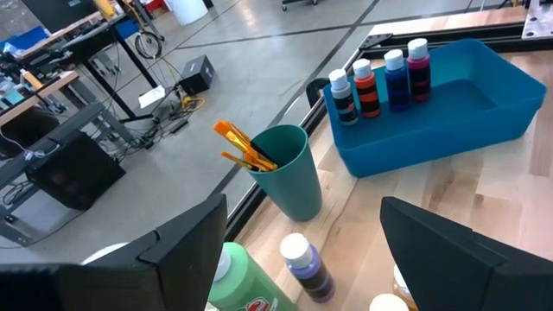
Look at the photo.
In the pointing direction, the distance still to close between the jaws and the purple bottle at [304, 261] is 114 millimetres.
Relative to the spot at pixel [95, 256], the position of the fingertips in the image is higher.
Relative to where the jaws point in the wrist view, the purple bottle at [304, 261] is 122 millimetres down.
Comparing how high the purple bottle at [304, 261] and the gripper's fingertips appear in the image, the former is lower.
